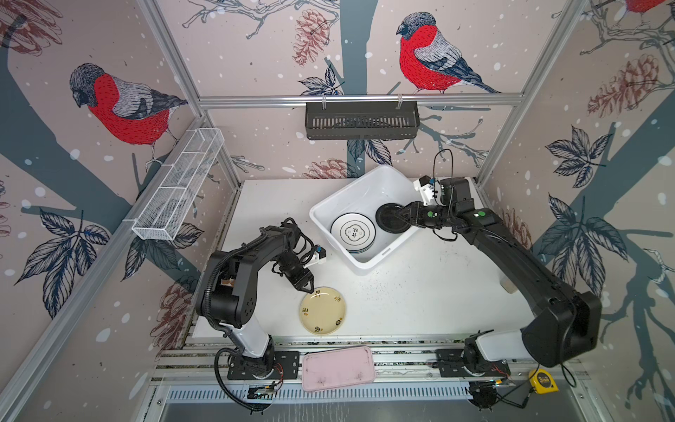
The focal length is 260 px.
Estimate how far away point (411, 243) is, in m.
1.012
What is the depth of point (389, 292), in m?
0.891
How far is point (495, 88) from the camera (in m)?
0.933
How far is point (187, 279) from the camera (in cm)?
91.3
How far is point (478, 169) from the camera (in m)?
1.218
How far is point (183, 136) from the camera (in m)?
0.883
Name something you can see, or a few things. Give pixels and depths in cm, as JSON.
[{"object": "yellow plate", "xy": [322, 311], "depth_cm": 85.2}, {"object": "white plate black rim", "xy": [355, 231], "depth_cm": 102.5}, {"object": "black hanging wire basket", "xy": [323, 121], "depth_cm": 95.6}, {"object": "horizontal aluminium rail", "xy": [367, 99], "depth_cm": 96.4}, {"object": "black corrugated cable hose", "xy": [209, 277], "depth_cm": 44.1}, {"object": "white plastic bin", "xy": [381, 186], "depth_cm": 112.7}]
